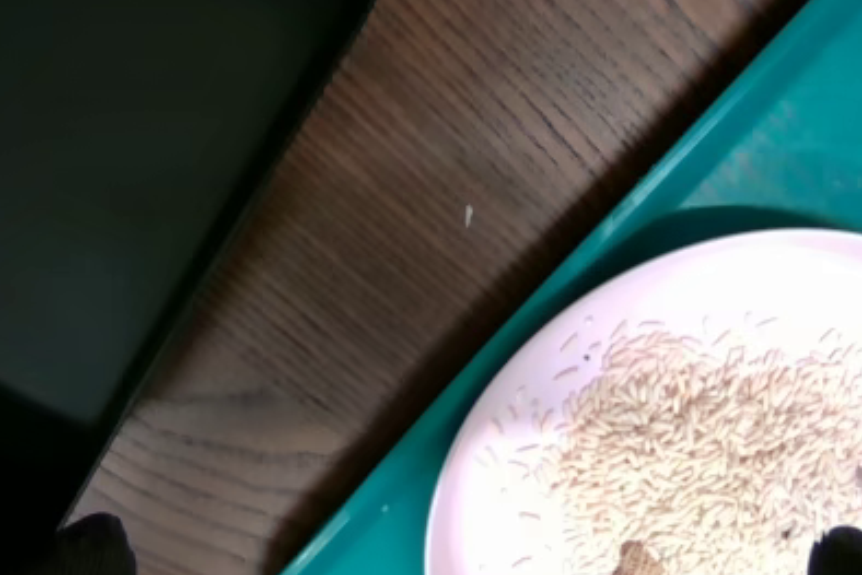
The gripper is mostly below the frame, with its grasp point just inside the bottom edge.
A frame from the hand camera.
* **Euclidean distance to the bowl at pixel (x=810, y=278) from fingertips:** 5 in.
